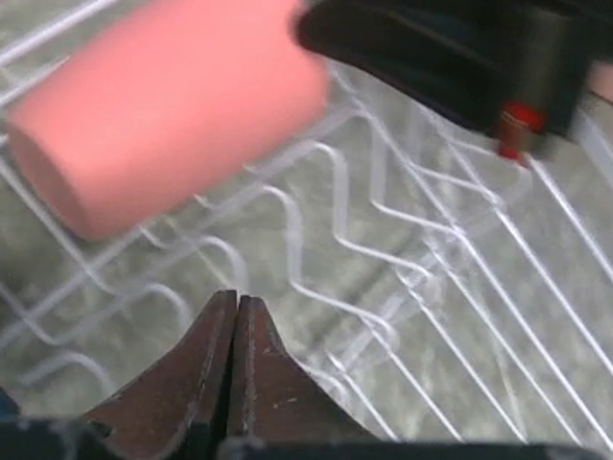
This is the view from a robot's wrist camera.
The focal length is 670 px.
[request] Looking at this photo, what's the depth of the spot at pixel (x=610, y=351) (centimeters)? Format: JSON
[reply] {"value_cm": 45.6}
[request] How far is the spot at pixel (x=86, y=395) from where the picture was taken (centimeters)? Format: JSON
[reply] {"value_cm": 27.6}
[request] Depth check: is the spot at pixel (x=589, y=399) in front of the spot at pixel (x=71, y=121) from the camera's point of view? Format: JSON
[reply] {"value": false}
